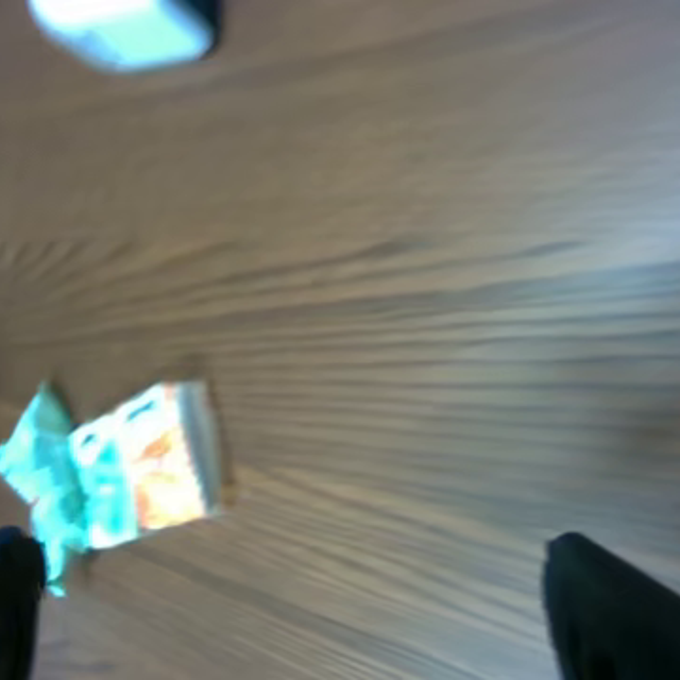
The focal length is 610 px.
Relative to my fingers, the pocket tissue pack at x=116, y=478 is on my left.
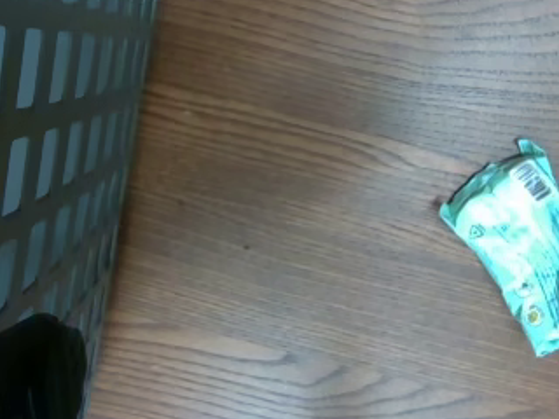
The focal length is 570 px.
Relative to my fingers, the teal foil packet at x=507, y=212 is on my right.
